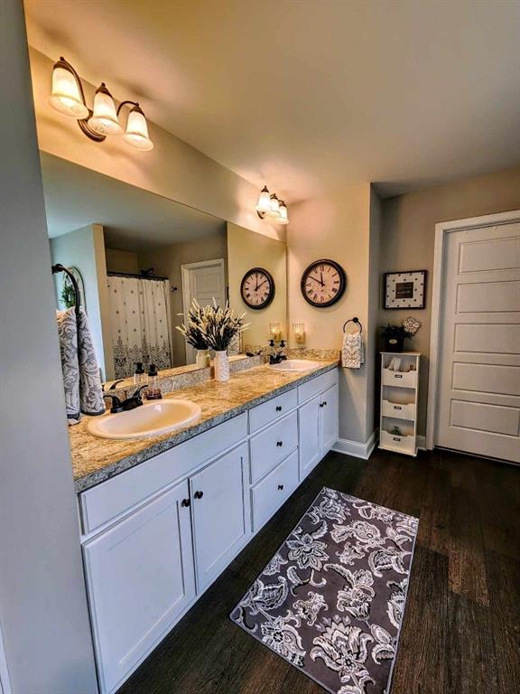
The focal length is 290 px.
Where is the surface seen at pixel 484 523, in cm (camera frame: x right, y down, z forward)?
(146, 115, 192)

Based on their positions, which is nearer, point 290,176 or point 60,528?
point 60,528

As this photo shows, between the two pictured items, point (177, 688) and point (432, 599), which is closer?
point (177, 688)

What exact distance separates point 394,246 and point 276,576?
113 inches

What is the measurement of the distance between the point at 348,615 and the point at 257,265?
2.47m

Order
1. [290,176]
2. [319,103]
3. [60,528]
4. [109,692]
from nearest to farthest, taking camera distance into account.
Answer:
[60,528], [109,692], [319,103], [290,176]

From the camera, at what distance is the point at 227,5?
1.06 meters

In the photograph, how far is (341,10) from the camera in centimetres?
110

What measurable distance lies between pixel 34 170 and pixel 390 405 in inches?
118

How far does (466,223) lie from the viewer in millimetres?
2568

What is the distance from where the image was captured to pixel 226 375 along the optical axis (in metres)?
2.17

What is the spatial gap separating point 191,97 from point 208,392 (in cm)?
160

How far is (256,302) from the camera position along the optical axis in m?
2.77

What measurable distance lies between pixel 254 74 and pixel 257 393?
1606 mm

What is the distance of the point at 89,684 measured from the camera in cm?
96

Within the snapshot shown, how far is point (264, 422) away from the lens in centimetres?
177

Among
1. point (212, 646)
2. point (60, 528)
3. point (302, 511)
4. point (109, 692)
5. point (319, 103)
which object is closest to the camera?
point (60, 528)

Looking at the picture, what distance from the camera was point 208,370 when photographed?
2174 millimetres

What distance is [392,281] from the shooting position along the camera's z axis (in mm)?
2939

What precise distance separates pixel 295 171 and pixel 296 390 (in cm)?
171

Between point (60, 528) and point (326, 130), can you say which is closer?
point (60, 528)

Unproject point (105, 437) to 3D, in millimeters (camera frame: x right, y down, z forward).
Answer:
(-602, 353, 1144)

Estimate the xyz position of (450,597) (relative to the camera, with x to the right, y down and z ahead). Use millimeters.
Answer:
(922, 1215, 1427)
